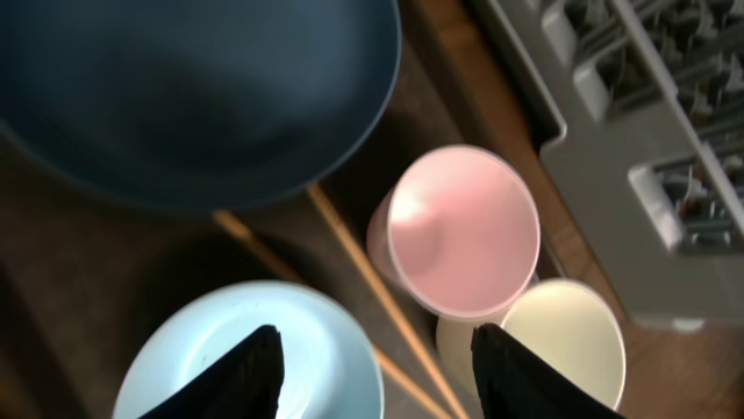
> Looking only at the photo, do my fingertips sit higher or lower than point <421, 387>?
higher
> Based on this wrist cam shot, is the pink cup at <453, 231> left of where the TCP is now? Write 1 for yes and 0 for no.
0
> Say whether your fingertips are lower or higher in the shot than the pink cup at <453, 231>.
lower
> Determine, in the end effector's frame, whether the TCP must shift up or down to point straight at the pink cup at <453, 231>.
down
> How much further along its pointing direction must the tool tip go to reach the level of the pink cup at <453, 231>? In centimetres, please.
13.0 cm
